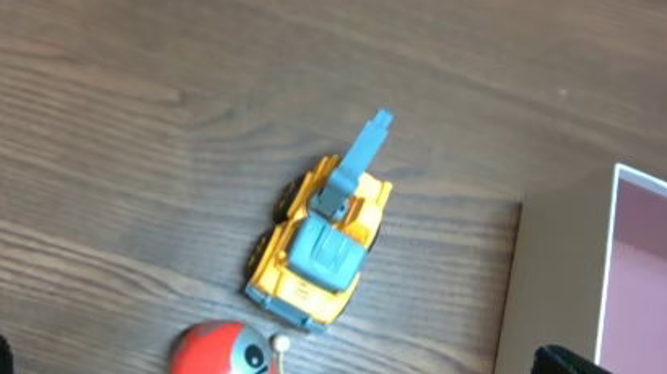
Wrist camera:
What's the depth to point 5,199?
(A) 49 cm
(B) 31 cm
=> (B)
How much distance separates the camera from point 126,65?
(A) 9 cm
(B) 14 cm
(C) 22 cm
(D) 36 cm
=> (D)
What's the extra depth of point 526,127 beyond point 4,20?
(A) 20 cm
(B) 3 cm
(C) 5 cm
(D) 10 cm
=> (D)
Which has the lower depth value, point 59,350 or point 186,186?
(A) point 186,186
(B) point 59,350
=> (B)
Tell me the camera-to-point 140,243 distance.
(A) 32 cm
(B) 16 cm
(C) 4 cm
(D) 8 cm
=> (A)
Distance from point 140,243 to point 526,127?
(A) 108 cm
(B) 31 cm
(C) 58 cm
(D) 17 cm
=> (B)
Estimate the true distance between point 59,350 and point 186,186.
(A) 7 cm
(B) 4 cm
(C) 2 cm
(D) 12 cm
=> (D)
